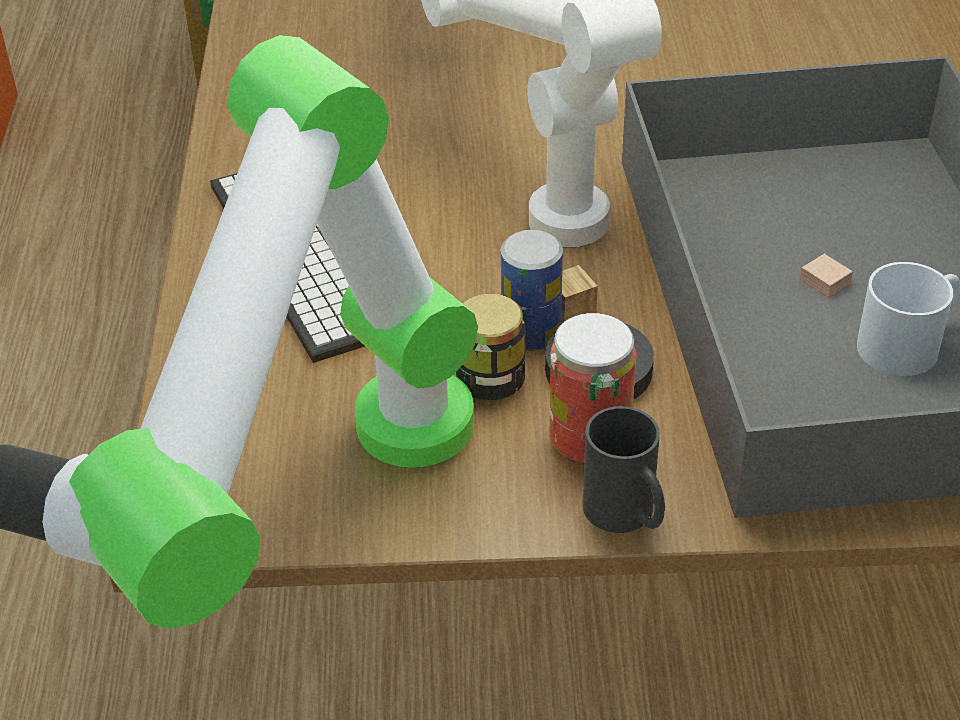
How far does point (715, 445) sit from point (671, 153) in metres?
0.512

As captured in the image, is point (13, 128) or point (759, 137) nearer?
point (759, 137)

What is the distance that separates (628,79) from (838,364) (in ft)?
1.975

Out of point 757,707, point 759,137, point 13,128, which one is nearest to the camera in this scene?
point 759,137

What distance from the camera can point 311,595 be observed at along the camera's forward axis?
228.3cm

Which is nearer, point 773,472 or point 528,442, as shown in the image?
point 773,472

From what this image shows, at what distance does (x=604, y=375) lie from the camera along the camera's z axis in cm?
151.2

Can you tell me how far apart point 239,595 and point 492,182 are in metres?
0.751

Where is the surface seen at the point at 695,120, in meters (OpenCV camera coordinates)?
(0.267, -0.296, 1.941)

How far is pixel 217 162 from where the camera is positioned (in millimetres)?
1992

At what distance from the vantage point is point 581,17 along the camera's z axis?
5.162 ft

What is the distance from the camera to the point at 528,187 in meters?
1.943

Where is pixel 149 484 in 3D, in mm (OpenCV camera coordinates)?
(-215, 81, 1023)

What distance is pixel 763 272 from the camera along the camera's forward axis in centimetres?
181.0

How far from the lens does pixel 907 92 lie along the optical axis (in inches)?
76.79

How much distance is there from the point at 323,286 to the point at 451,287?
147 mm

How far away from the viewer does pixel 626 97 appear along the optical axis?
6.245 feet
